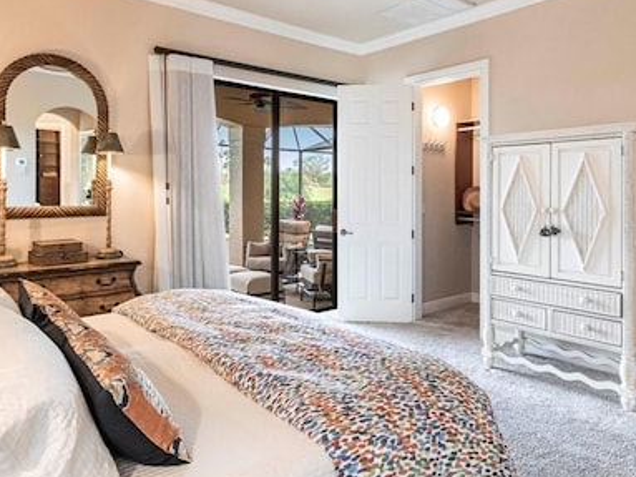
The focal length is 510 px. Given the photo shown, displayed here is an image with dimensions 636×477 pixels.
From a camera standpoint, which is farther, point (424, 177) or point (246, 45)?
point (424, 177)

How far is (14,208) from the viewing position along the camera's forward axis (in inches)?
130

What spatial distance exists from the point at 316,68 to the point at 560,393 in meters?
3.49

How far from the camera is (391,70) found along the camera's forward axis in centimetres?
514

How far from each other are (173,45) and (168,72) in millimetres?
274

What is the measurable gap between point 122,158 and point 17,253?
0.96 metres

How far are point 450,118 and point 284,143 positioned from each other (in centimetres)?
204

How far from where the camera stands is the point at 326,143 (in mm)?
5391

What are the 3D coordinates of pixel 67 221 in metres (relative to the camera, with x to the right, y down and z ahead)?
(-1.75, -0.12, 3.55)

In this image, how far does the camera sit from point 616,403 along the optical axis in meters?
3.22

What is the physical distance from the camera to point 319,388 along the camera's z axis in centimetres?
152

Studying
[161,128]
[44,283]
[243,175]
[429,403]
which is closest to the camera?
[429,403]

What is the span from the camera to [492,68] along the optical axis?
4.26 m

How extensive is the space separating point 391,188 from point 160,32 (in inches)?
98.1

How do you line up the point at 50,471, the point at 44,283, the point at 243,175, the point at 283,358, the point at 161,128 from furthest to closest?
1. the point at 243,175
2. the point at 161,128
3. the point at 44,283
4. the point at 283,358
5. the point at 50,471

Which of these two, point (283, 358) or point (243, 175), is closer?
point (283, 358)

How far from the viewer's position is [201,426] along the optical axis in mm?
1429

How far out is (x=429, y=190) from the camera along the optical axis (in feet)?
18.4

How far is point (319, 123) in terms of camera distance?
5.32 m

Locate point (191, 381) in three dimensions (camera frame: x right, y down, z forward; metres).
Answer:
(-0.42, 0.47, 1.74)

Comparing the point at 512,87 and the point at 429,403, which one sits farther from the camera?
the point at 512,87

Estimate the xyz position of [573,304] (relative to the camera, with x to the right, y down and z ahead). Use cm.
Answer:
(161, 41, 333)

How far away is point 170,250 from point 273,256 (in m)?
1.32
